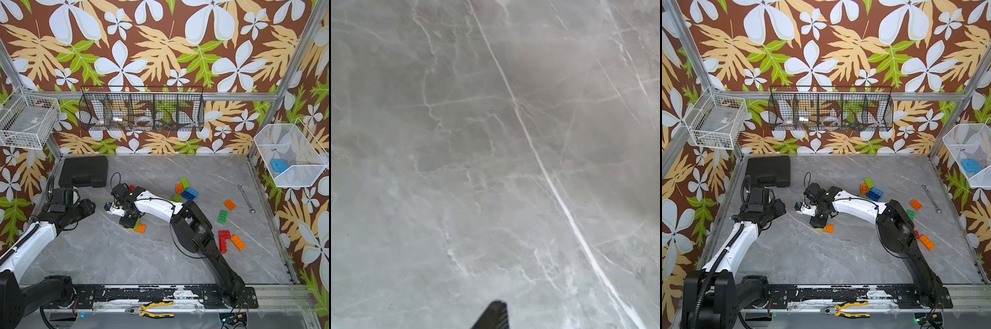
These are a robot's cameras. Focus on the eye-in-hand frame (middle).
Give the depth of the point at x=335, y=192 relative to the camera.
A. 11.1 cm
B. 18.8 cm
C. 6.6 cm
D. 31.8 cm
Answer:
B. 18.8 cm
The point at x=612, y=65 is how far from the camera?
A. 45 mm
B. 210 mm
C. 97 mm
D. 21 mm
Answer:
B. 210 mm
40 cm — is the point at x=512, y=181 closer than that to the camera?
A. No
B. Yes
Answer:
B. Yes
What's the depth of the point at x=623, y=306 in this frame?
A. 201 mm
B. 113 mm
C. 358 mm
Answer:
A. 201 mm
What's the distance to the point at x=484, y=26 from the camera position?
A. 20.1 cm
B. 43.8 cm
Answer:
A. 20.1 cm
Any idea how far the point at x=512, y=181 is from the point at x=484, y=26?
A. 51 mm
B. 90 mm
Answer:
B. 90 mm
